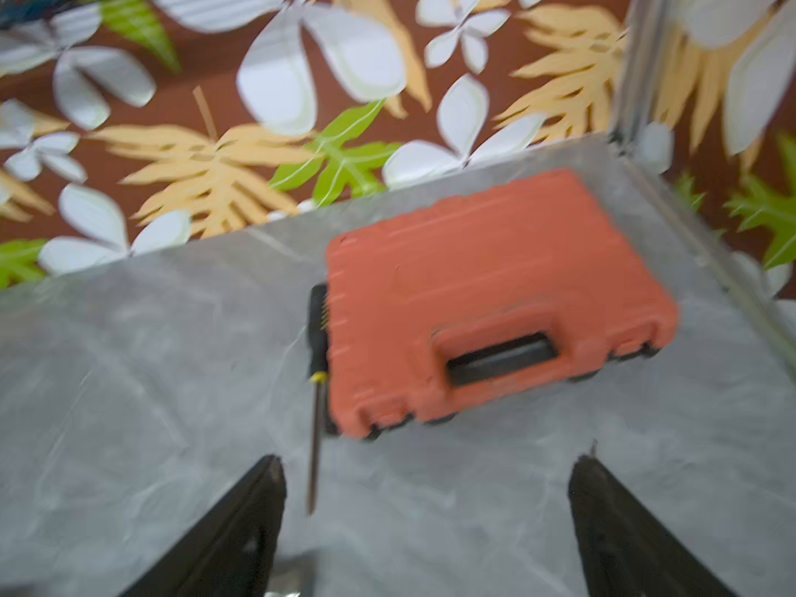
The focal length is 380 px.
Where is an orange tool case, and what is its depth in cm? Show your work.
Pixel: (499, 281)
Edge pixels: (329, 343), (634, 252)
Size in pixels = √((634 − 329)² + (343 − 252)²) = 318 px
Real size ≈ 26.0 cm
Depth = focal length × real size ÷ size in pixels = 380 × 26.0 ÷ 318 = 31.1 cm
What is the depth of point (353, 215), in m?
0.49
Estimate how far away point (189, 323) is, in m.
0.43
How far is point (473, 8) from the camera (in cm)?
40.7
